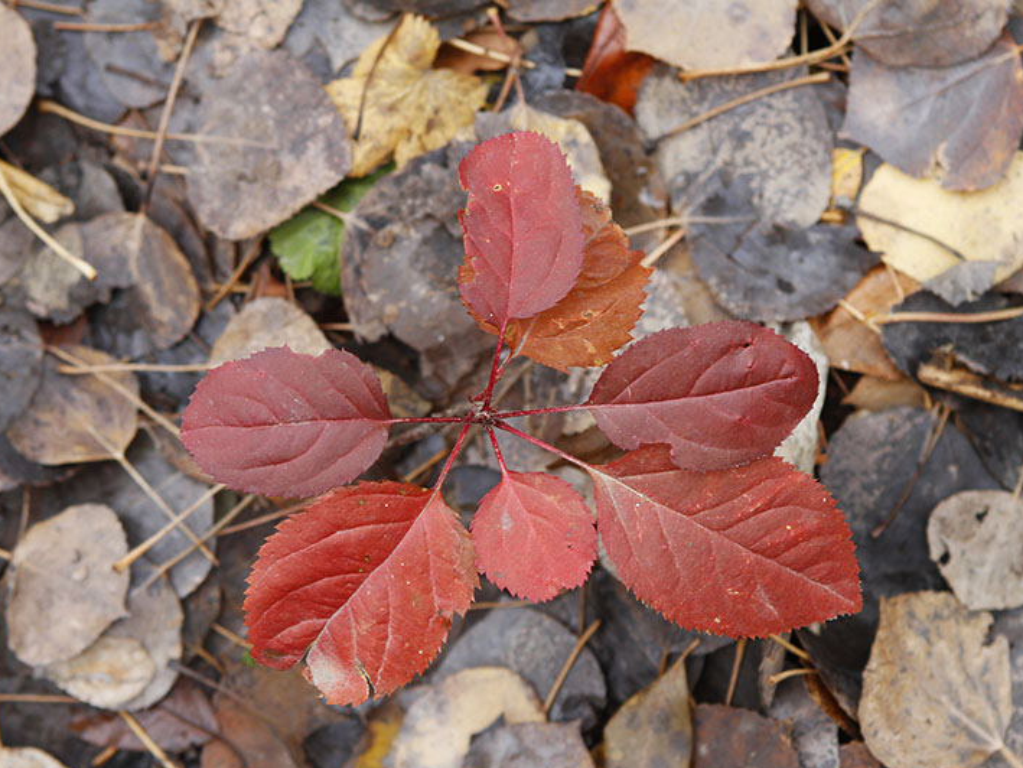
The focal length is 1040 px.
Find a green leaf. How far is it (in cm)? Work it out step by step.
Pixel: (319, 236)
Endpoints: (290, 277), (384, 166)
Size in pixels = √((384 - 290)² + (277 - 166)²) = 145 px
Physical size ≈ 4.1 cm
Depth = focal length · physical size / size in pixels = 1040 · 4.1 / 145 = 29.4 cm
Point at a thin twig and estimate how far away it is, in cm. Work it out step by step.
Pixel: (168, 114)
Endpoints: (142, 212), (195, 19)
Size in pixels = √((195 - 142)² + (212 - 19)²) = 200 px
Physical size ≈ 5.8 cm
Depth = focal length · physical size / size in pixels = 1040 · 5.8 / 200 = 30.2 cm
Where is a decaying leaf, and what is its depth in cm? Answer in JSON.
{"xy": [958, 220], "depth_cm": 28.2}
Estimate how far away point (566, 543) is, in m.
0.21
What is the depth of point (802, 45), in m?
0.29
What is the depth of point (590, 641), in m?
0.30
